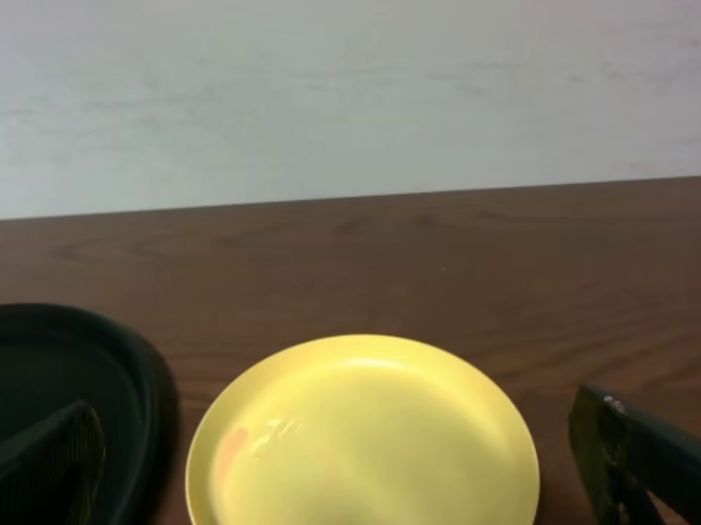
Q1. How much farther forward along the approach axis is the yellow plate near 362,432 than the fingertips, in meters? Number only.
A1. 0.151

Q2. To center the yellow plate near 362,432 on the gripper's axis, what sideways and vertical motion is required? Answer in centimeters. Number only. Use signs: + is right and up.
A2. (2.5, -14.7)

